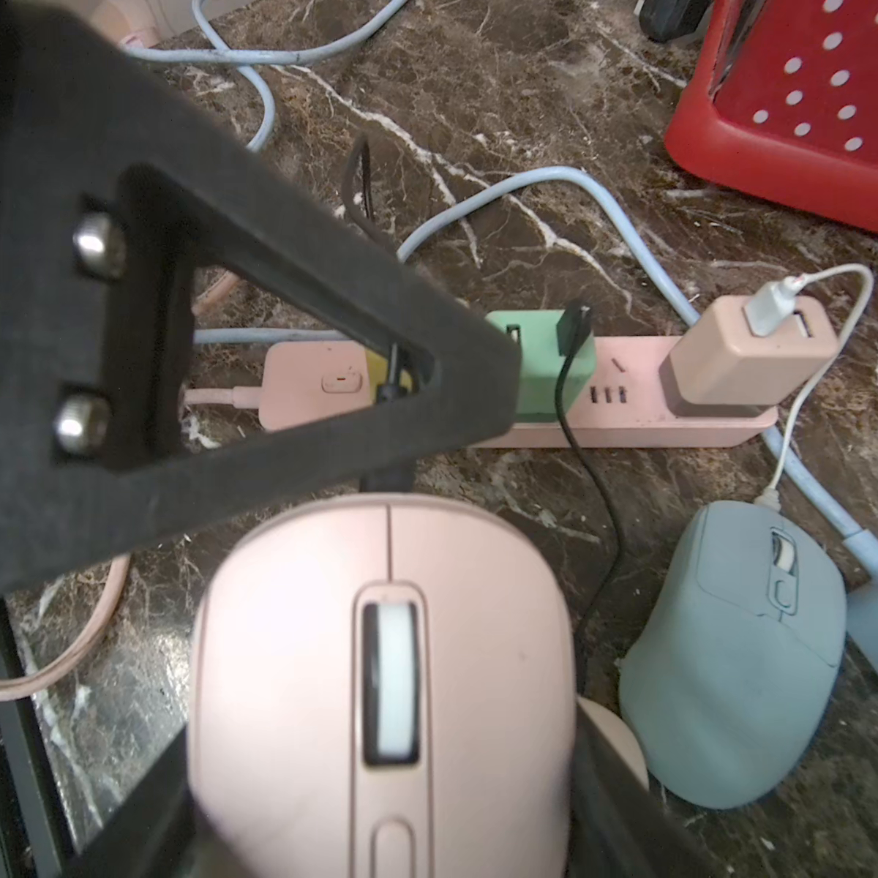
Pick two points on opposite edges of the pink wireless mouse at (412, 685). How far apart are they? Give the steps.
True size ~ 5.6 cm
Endpoints: (192, 685), (573, 685)
Size in pixels = 573 - 192 = 381 px
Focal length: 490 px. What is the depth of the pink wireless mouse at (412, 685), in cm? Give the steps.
Depth = focal length * true size / size in pixels = 490 * 5.6 / 381 = 7.2 cm
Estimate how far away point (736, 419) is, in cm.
21.2
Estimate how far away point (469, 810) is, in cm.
6.6
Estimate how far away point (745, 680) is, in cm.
17.0
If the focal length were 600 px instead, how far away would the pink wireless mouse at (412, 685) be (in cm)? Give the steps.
Depth = focal length * true size / size in pixels = 600 * 5.6 / 381 = 8.8 cm
